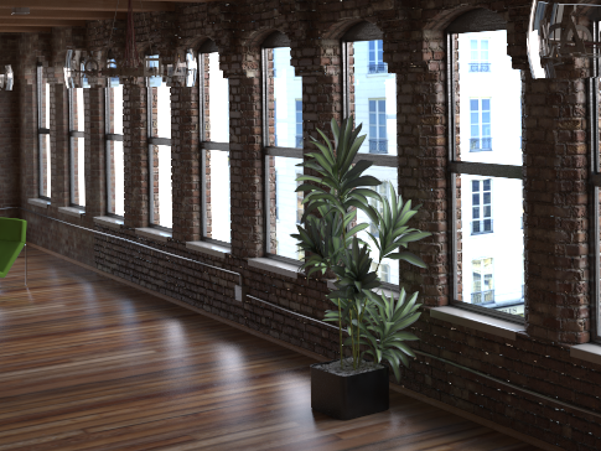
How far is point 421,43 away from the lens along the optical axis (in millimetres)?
7743

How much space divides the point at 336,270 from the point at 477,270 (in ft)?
3.29

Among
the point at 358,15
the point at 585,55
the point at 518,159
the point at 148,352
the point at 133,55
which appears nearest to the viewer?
the point at 585,55

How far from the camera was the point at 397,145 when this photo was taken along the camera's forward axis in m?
8.28

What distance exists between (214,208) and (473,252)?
435cm

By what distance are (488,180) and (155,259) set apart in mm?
5881

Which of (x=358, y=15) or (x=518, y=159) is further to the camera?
(x=358, y=15)

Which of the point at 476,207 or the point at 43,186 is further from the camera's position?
the point at 43,186

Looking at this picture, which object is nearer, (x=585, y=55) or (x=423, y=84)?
(x=585, y=55)

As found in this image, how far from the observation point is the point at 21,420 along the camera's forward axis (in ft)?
26.7

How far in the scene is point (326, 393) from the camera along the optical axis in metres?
7.90

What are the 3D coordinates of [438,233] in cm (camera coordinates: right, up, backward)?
(100, -6, -798)

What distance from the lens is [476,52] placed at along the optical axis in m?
7.58

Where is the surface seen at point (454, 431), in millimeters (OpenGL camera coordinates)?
(1024, -1356, -7437)

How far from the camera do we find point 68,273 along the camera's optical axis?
565 inches

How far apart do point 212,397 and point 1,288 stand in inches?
223

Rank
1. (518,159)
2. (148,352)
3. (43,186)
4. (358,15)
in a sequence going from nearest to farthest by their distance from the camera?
(518,159), (358,15), (148,352), (43,186)

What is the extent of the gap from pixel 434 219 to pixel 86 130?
760 cm

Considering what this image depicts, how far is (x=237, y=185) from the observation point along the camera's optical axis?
10.7m

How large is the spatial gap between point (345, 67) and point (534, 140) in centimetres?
263

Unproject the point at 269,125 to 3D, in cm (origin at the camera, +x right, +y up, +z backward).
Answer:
(-29, 94, -1041)

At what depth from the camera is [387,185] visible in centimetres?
868

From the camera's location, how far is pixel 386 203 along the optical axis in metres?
7.80
